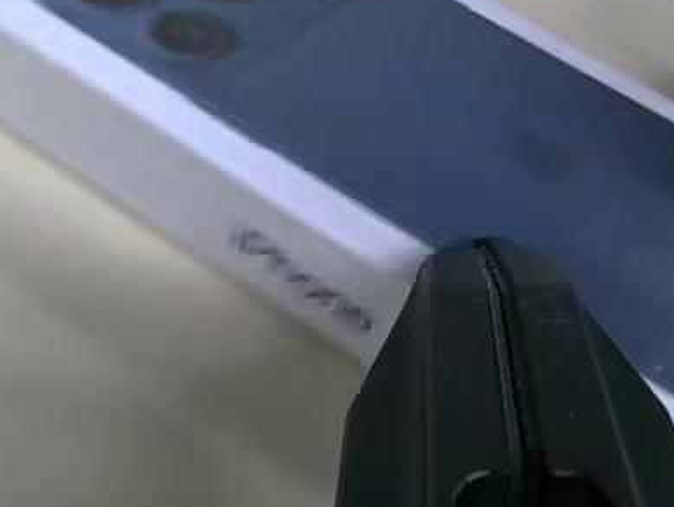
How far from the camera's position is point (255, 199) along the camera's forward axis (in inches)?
4.29

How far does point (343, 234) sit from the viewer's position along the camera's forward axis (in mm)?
104

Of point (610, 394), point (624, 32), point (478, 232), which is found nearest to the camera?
point (610, 394)

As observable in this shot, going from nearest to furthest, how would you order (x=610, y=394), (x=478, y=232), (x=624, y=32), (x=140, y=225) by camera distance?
1. (x=610, y=394)
2. (x=478, y=232)
3. (x=140, y=225)
4. (x=624, y=32)

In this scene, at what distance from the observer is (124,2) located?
0.420 feet

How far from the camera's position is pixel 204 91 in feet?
0.386

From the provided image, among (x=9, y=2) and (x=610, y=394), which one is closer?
(x=610, y=394)

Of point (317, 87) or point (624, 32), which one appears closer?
point (317, 87)

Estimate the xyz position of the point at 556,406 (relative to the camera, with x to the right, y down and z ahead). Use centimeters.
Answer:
(2.0, 1.4, 6.2)

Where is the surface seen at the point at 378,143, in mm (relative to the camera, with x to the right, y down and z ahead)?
(7, -19, 118)

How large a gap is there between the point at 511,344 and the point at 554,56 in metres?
0.108

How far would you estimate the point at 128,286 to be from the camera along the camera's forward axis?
12.7 centimetres

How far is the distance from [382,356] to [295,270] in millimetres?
45

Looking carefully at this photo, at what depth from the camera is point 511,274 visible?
0.265 ft

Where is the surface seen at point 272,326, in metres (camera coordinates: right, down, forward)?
(-0.011, 0.013, 0.126)

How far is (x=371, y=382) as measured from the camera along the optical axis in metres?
0.071

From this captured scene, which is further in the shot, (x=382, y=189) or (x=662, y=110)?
(x=662, y=110)

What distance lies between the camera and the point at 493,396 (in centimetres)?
6.3

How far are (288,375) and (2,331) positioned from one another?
0.046 meters

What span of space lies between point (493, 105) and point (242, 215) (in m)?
0.057

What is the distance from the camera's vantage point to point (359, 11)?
0.146 metres

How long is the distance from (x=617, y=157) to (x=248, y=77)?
7.6 centimetres

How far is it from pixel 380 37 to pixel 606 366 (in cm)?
9.6
